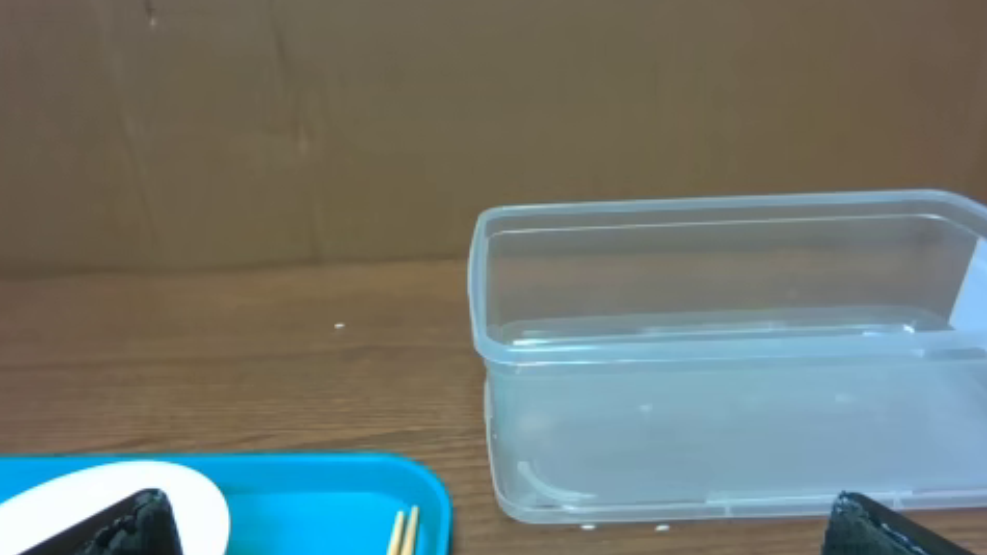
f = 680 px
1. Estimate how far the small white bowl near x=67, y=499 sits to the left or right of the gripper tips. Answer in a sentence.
To line the gripper up with the small white bowl near x=67, y=499, it needs to move 19.1 centimeters to the left.
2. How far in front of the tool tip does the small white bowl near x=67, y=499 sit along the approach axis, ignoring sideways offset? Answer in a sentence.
The forward distance from the fingertips along the tool axis to the small white bowl near x=67, y=499 is 15.6 centimeters.
